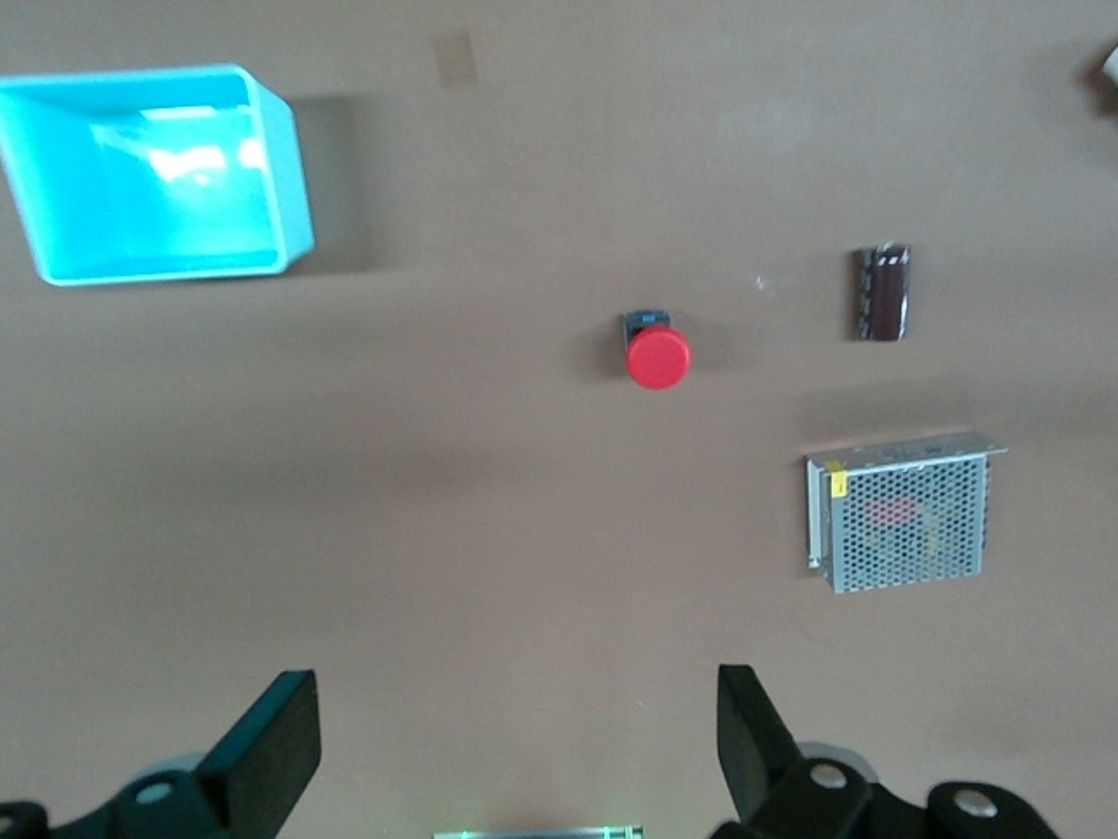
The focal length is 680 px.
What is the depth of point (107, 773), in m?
0.599
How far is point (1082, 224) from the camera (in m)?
0.453
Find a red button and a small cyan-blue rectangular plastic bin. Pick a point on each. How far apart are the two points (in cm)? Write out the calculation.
Red button: at (657, 357), depth ≈ 40.7 cm
Small cyan-blue rectangular plastic bin: at (149, 173), depth ≈ 43.9 cm
Offset in the image plane ≈ 35.0 cm
Depth offset = 43.9 - 40.7 = 3.2 cm
Total distance = √(offset in the image plane² + depth offset²) = √(35.0² + 3.2²) = 35.1 cm
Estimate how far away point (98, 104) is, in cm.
39.5
